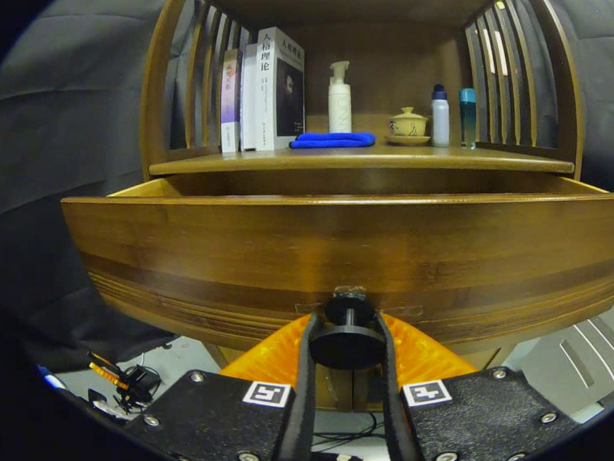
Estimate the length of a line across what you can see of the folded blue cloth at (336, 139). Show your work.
Actual size ≈ 14.0 cm
Opposite edges: (293, 141), (374, 139)
Apparent size = sqrt((374 - 293)^2 + (141 - 139)^2) = 81 px
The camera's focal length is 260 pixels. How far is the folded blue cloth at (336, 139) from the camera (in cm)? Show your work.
Distance from the camera = focal length * actual size / apparent size = 260 * 14.0 / 81 = 44.9 cm
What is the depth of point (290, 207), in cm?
12.4
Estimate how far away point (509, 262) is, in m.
0.128
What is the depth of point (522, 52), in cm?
26.6
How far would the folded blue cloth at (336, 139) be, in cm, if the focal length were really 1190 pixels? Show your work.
Distance from the camera = focal length * actual size / apparent size = 1190 * 14.0 / 81 = 205.7 cm
